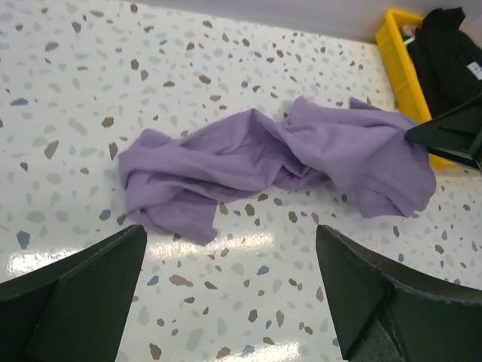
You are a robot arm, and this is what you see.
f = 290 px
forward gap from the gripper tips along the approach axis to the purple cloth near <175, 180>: 18 centimeters
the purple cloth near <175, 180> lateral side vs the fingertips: left
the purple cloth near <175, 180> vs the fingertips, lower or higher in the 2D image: higher
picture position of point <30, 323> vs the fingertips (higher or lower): lower
